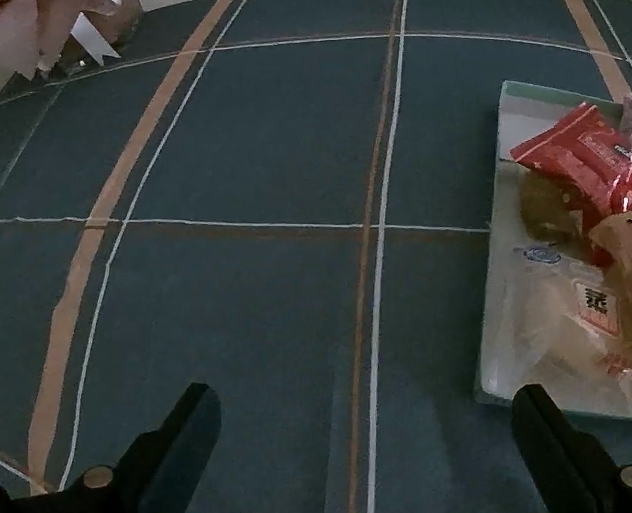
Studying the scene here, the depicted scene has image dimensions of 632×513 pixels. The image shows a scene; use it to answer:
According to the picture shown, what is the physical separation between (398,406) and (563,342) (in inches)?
3.56

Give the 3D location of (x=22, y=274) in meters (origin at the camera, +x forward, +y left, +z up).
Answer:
(0.316, 0.262, -0.013)

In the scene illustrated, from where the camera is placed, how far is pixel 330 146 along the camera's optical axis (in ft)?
1.01

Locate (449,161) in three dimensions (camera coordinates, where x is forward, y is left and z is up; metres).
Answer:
(0.281, -0.091, 0.066)

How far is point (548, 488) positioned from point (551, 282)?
122 mm

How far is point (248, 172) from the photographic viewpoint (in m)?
0.31

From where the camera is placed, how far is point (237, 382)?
0.23 meters

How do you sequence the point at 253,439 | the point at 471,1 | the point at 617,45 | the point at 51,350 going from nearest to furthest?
the point at 253,439
the point at 51,350
the point at 617,45
the point at 471,1

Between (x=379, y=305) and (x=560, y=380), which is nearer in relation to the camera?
(x=560, y=380)

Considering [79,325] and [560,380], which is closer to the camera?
[560,380]

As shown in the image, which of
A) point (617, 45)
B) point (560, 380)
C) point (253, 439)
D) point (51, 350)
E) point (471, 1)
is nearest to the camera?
point (560, 380)

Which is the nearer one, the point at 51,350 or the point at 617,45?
the point at 51,350

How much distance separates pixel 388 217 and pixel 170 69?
1.012 ft

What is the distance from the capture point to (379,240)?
0.26 metres

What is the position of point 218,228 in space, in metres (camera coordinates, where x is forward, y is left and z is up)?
(0.291, 0.067, 0.019)

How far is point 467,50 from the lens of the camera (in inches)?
13.42

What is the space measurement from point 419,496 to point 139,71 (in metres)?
0.48

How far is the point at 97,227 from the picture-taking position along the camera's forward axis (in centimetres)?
31.9

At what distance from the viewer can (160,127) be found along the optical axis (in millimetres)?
364

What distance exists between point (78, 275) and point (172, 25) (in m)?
0.36

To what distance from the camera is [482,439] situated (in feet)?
0.63

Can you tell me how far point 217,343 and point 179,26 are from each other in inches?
16.59

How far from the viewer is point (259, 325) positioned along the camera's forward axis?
249mm
